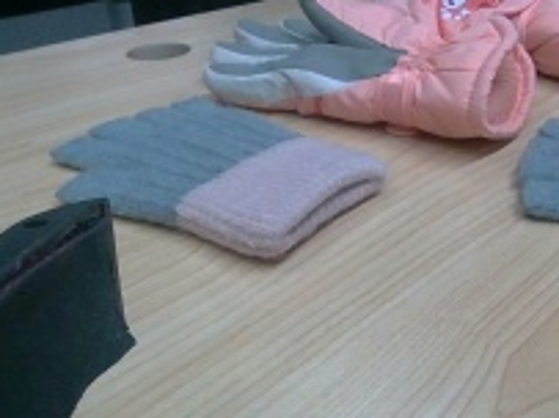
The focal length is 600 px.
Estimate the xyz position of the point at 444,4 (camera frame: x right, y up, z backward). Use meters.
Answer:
(0.110, 0.137, -0.385)

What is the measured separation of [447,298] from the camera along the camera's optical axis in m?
0.20

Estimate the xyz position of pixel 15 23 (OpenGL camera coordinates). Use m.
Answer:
(-0.631, 0.450, -1.527)

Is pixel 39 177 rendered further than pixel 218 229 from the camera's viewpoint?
Yes

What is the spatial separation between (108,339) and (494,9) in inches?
14.57

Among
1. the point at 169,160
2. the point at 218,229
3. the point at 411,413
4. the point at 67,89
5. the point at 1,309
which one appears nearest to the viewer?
the point at 1,309

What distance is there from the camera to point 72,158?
314 mm

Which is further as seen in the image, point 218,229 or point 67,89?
point 67,89

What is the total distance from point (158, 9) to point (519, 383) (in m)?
1.82

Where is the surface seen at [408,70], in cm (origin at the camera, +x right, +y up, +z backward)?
(6.8, 7.3, -30.6)

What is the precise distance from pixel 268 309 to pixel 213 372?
1.24 inches

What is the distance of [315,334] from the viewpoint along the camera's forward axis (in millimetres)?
193

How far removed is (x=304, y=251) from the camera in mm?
235

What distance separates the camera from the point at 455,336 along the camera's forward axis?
0.19 m

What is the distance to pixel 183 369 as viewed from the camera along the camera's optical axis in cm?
18.5

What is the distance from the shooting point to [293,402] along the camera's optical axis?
17.0cm

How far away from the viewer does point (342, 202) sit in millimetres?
255

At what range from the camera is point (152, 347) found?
0.641 ft

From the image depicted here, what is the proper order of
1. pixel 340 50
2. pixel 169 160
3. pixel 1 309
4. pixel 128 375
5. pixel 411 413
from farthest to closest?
pixel 340 50
pixel 169 160
pixel 128 375
pixel 411 413
pixel 1 309

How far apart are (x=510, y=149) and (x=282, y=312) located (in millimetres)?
163

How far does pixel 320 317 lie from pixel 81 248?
127 millimetres

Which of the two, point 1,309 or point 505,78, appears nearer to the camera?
point 1,309

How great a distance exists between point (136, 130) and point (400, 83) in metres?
0.14
